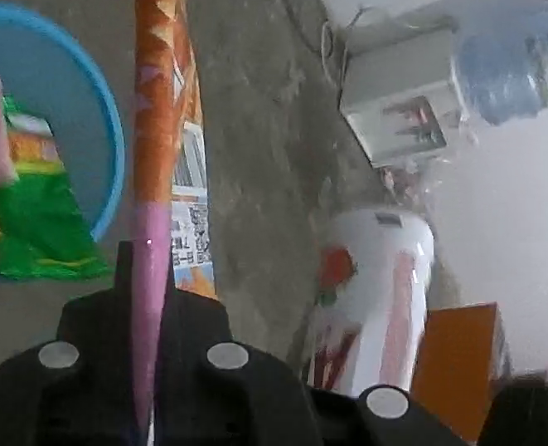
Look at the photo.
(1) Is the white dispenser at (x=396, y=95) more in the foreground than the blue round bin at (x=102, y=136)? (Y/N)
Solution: N.
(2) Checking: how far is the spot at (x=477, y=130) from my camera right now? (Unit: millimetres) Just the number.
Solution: 1405
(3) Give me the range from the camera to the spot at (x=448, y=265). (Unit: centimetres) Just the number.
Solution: 221.0
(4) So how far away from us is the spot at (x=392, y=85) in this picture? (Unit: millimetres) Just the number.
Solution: 1397
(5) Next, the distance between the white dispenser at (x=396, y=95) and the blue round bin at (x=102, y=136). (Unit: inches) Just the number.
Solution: 41.2
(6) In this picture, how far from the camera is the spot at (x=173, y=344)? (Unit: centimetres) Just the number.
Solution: 8.8
